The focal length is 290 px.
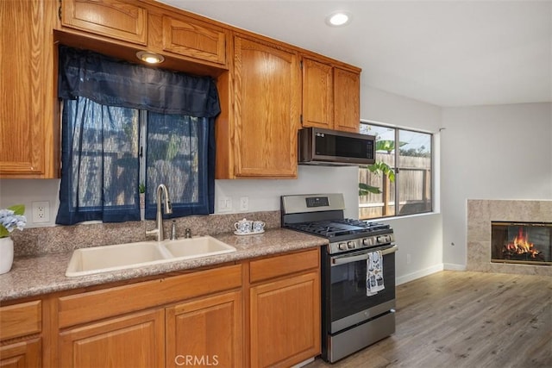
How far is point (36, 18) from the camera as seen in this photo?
4.87 ft

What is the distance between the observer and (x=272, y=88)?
2242 mm

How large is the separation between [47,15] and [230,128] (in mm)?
1131

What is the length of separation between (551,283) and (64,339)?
5.17m

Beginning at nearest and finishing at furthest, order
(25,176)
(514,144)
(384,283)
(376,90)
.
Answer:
(25,176) → (384,283) → (376,90) → (514,144)

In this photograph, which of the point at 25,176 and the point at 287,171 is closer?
the point at 25,176

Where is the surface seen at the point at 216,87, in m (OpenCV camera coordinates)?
(-0.45, -0.73, 2.22)

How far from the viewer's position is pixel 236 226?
2287 millimetres

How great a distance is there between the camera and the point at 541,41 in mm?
2299

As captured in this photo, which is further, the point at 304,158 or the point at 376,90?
the point at 376,90

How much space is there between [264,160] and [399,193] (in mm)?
2526

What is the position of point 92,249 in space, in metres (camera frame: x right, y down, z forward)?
(-1.11, 0.40, 1.77)

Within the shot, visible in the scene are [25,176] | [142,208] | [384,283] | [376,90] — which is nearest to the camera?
[25,176]

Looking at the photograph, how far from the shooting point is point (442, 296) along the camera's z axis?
3.37m

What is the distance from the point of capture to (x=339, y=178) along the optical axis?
3098 mm

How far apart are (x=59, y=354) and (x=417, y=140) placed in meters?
4.45

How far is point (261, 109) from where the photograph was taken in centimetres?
220

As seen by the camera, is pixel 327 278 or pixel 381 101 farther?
pixel 381 101

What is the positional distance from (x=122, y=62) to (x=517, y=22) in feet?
8.86

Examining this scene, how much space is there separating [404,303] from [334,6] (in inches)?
115

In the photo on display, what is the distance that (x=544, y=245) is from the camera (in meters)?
4.12

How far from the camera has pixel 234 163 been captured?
6.82ft

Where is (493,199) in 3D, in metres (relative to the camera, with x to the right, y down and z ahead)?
(3.15, 0.22, 4.23)
